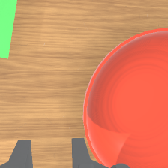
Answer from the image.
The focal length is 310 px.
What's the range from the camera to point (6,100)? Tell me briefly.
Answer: It's roughly 34.2 centimeters from the lens.
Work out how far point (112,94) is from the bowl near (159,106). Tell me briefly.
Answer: Roughly 6.4 centimeters in a straight line.
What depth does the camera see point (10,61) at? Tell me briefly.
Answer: I'd say 33.7 centimeters.
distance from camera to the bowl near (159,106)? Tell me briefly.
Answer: The bowl near (159,106) sits about 38.4 centimeters away.
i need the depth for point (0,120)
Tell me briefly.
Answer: I'd say 34.4 centimeters.
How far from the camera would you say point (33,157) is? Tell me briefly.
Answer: 35.9 centimeters from the camera.
